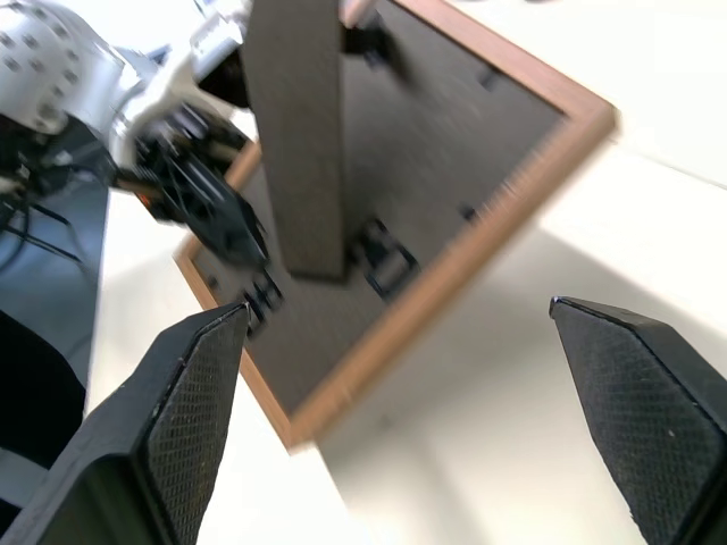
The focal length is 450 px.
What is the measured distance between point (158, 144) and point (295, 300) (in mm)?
117

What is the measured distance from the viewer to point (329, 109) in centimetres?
15.9

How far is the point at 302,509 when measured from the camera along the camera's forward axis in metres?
0.22

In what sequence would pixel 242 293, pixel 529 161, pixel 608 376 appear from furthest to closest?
pixel 242 293 → pixel 529 161 → pixel 608 376

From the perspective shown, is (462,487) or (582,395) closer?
(582,395)

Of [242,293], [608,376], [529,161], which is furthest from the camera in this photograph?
[242,293]

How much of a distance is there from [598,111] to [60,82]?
283 mm

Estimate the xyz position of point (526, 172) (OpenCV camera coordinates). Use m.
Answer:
(0.057, -0.034, 0.149)

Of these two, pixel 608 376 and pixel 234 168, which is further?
pixel 234 168

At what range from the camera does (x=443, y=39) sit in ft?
0.58

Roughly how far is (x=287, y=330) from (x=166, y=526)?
137 millimetres

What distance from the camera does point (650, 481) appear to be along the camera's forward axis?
0.07 metres

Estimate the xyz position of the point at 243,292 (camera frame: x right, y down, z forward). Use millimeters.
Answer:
(-53, 10, 214)

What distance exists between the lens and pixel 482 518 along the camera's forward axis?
193 mm

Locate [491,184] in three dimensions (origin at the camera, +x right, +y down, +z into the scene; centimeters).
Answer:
(4.7, -3.1, 15.6)

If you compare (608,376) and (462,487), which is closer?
(608,376)

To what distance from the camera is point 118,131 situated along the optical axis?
235 mm

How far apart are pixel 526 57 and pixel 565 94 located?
0.02m

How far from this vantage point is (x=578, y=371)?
9.2cm

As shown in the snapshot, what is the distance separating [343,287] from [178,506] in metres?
0.13

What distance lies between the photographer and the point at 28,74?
9.87 inches

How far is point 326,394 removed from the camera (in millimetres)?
181
